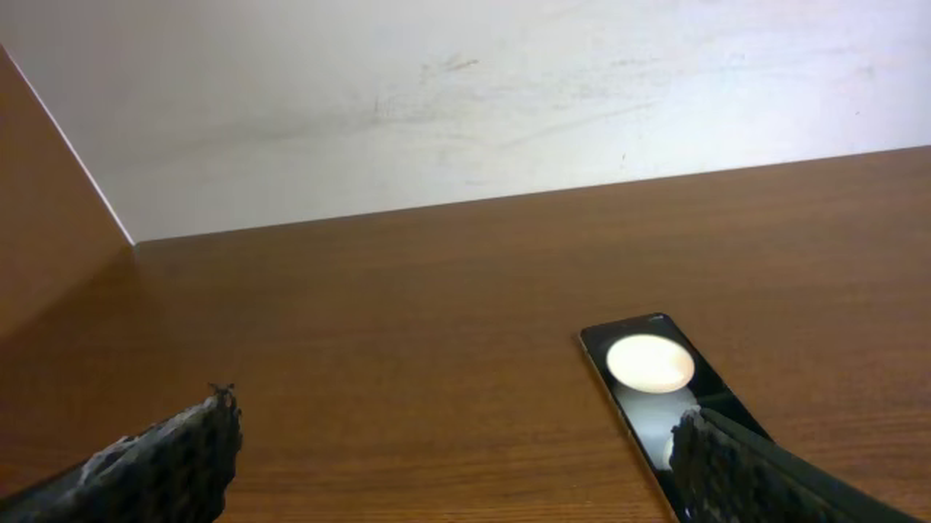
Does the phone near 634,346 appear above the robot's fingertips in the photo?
Yes.
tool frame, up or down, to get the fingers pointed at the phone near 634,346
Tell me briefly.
The gripper should go down.
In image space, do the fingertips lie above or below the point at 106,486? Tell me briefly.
The fingertips appear above the point at 106,486 in the shot.
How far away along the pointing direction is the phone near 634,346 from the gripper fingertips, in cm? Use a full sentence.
The approach depth from the fingertips to the phone near 634,346 is about 21 cm.
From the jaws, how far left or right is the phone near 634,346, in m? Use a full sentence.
To be in line with the phone near 634,346, the fingertips should slide 0.12 m right.
